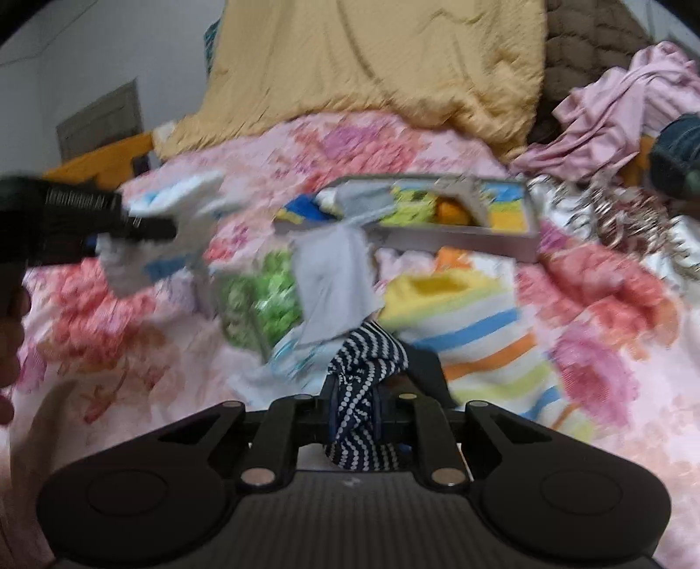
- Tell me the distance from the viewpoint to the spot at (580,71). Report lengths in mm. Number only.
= 474
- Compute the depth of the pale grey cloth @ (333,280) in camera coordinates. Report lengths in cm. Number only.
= 24.1
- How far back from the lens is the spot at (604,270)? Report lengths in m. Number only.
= 0.252
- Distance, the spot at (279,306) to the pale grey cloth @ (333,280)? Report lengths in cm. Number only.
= 4.9
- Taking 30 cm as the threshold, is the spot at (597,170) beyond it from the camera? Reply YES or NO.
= YES.
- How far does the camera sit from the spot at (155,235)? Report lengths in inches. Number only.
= 7.2
